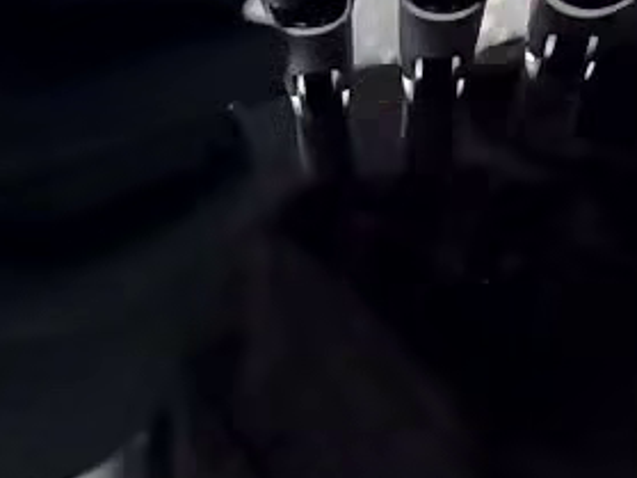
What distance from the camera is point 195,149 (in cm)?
6.7

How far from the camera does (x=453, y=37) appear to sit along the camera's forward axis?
156 mm

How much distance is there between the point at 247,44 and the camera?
0.214ft

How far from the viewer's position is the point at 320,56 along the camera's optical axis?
156mm

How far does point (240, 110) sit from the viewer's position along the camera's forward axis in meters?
0.069

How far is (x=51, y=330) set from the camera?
6.2 centimetres

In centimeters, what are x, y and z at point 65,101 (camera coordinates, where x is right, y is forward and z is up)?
(-1.9, 5.4, 1.0)

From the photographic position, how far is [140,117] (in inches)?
2.31

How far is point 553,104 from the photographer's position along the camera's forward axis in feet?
0.553

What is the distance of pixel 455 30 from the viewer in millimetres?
155
